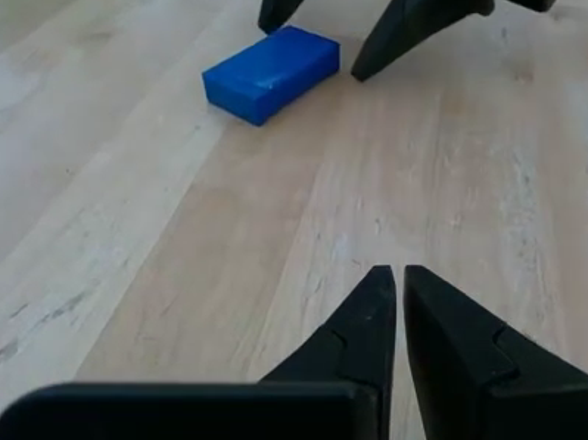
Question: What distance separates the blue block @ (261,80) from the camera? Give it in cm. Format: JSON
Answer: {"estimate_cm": 21}

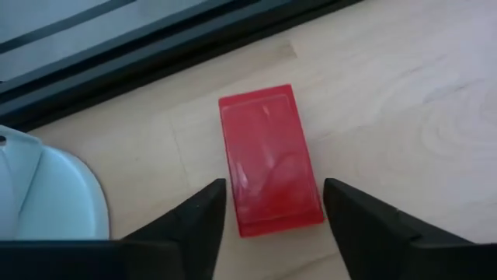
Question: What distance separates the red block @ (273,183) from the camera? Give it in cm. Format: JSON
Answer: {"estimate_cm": 10}

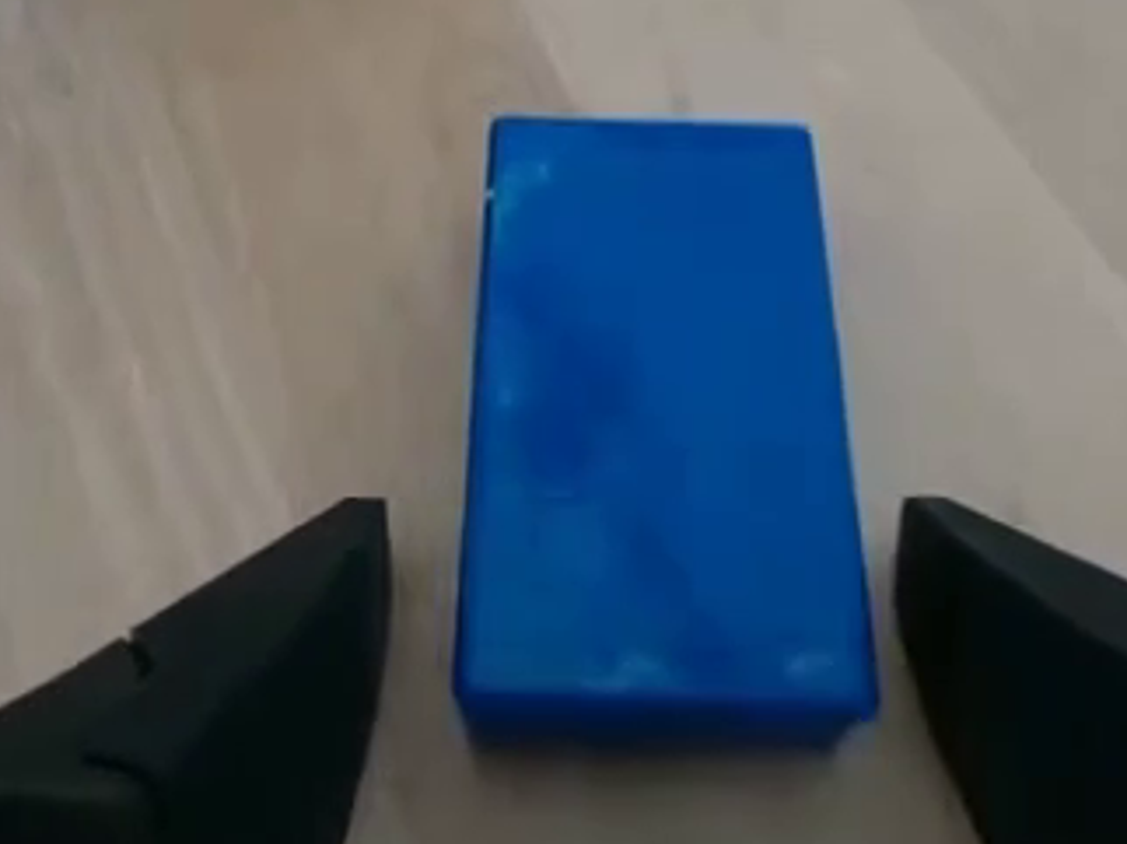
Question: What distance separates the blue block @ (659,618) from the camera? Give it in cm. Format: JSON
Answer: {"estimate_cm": 9}

